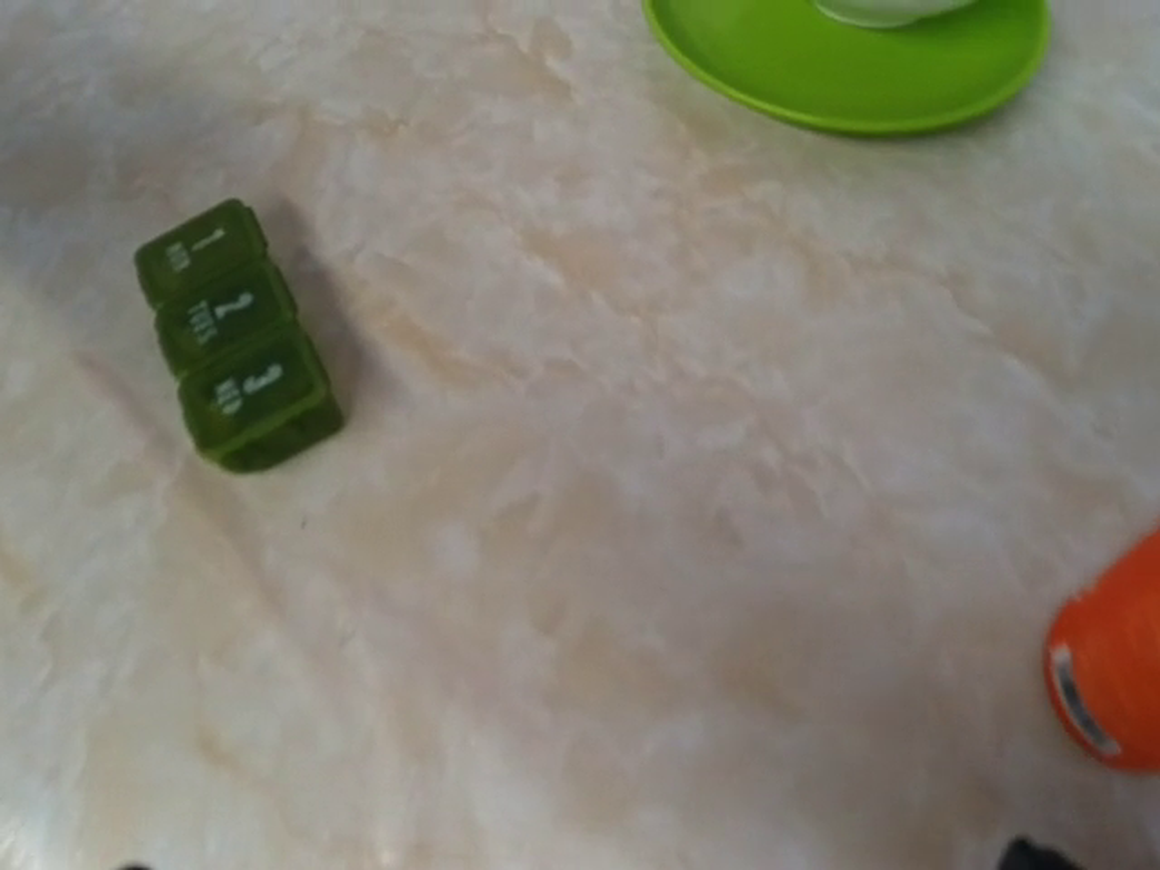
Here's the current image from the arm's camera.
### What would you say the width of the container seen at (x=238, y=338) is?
4.2 centimeters.

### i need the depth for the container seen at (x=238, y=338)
25.9 centimeters.

